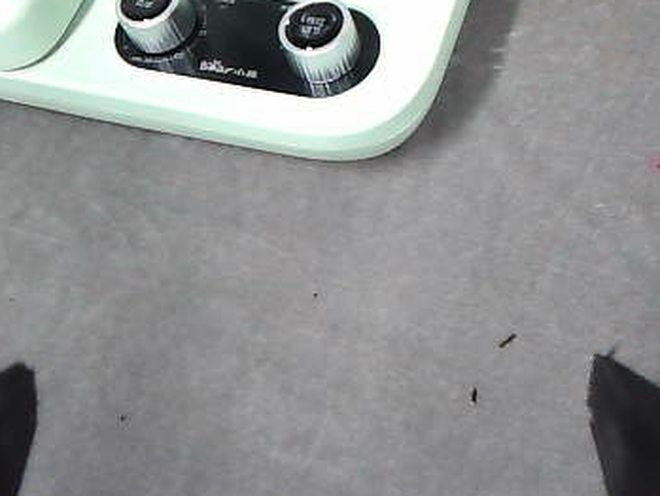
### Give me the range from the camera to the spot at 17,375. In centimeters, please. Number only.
11.9

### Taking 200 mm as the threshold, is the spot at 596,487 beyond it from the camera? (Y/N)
Y

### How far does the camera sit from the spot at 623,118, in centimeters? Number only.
39.4

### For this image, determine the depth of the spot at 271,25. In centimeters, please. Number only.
38.9

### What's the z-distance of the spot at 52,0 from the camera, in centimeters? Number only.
40.0

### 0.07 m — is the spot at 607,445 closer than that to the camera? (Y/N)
N

